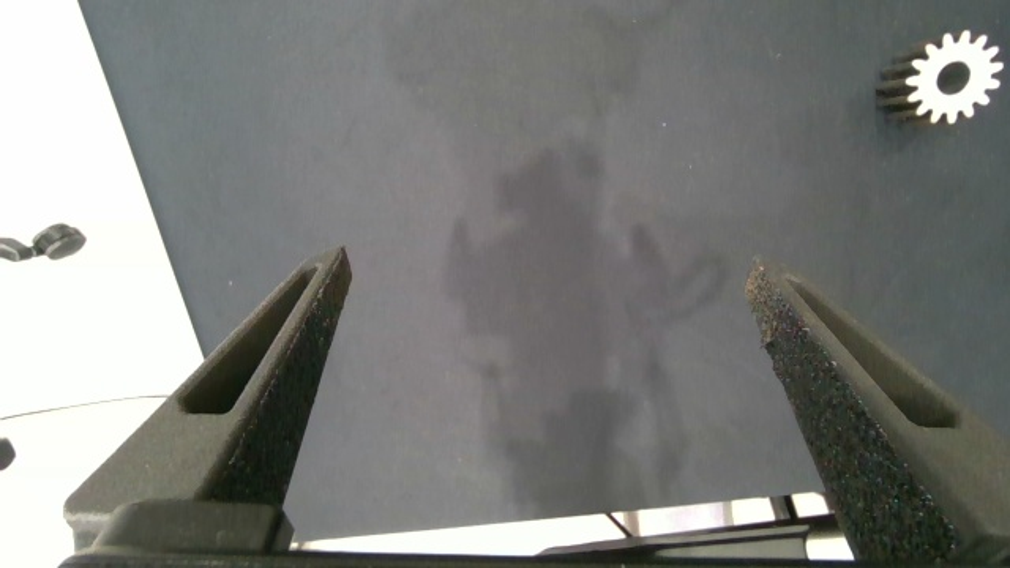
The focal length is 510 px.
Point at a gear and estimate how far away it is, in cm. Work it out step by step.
Pixel: (938, 79)
Endpoints: (924, 43), (957, 119)
Size in pixels = sqrt((957 - 924)^2 + (119 - 43)^2) = 83 px
Actual size: about 4.1 cm
Distance from the camera = focal length * actual size / size in pixels = 510 * 4.1 / 83 = 25.2 cm
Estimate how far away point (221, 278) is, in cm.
33.4
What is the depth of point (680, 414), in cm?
33.1
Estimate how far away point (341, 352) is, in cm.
34.1
